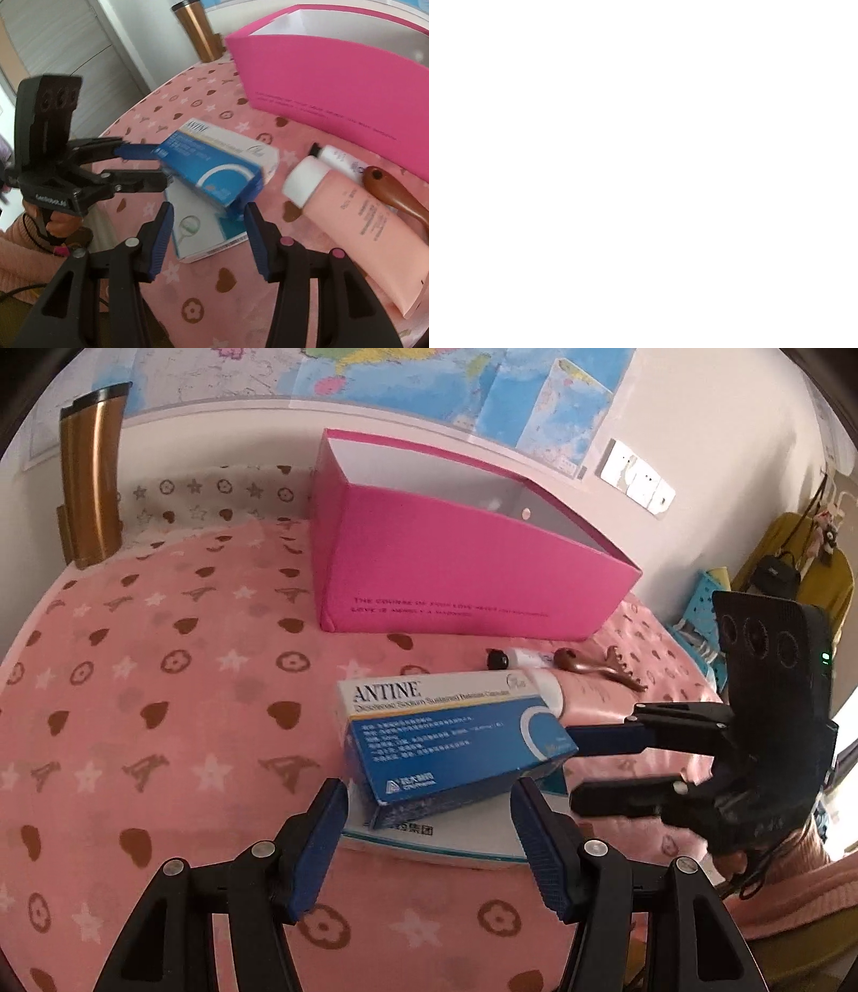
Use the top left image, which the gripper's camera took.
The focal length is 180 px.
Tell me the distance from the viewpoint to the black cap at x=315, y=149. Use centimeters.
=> Approx. 14.5 centimeters
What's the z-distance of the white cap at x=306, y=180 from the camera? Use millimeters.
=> Approx. 120 millimeters
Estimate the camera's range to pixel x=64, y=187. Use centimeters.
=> Approx. 9.6 centimeters
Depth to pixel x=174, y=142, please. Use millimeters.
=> Approx. 175 millimeters
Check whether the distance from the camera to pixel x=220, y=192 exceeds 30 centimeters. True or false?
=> False
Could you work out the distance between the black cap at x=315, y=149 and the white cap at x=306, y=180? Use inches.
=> Approx. 1.7 inches
